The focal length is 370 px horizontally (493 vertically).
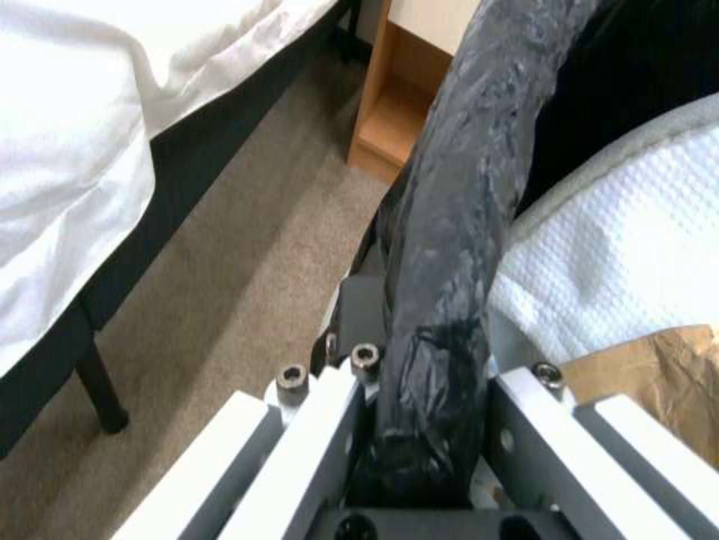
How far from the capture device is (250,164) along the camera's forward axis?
0.797 metres

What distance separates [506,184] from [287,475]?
0.209 ft

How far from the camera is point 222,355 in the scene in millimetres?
577

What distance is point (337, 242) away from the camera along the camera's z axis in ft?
2.487

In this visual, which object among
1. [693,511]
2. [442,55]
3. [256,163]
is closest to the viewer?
[693,511]

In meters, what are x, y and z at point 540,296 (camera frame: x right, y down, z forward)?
(0.095, 0.011, 0.191)

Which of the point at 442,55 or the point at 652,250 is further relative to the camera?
the point at 442,55

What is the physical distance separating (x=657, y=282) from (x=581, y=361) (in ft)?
0.134

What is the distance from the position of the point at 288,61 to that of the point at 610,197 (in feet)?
1.772

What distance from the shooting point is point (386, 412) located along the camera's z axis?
2.86 inches

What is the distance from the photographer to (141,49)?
18.4cm

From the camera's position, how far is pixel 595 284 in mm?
173

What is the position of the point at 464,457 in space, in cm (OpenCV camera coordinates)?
(2.1, 2.9, 7.4)

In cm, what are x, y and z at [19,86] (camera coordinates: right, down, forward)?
(-12.7, -5.1, 13.6)

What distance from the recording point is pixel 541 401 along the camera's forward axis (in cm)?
7.6

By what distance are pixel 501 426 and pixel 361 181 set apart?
81.0 centimetres

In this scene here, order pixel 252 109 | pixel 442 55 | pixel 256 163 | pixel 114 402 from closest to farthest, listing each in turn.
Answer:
pixel 114 402, pixel 252 109, pixel 256 163, pixel 442 55

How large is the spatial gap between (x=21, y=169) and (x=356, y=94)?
974 mm

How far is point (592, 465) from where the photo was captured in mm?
62

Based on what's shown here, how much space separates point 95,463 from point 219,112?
368mm

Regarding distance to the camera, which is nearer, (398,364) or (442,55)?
(398,364)

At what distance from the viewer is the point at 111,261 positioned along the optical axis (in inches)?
13.16

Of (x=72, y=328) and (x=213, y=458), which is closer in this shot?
(x=213, y=458)
